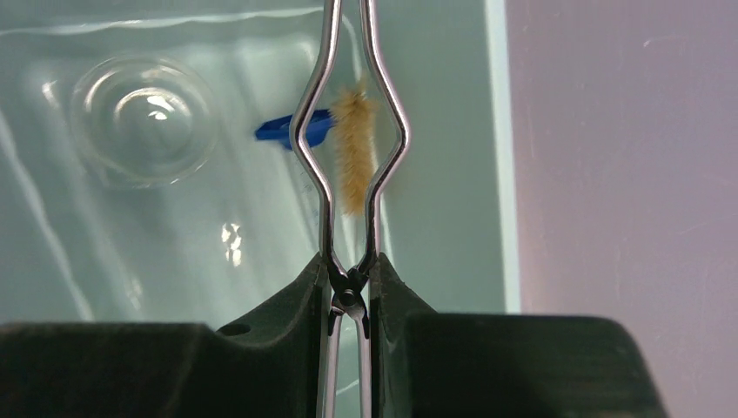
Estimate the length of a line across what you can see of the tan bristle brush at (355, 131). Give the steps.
Real size ≈ 7.8 cm
Edge pixels: (352, 89), (363, 209)
Size in the image = sqrt((363 - 352)^2 + (209 - 89)^2) = 121 px
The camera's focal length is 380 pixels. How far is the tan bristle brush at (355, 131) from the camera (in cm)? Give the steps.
Depth = focal length * real size / size in the image = 380 * 7.8 / 121 = 24.5 cm
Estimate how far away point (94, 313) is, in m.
0.229
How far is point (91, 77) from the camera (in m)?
0.200
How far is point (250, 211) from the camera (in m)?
0.259
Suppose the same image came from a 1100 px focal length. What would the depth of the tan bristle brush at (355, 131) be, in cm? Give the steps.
Depth = focal length * real size / size in the image = 1100 * 7.8 / 121 = 70.9 cm
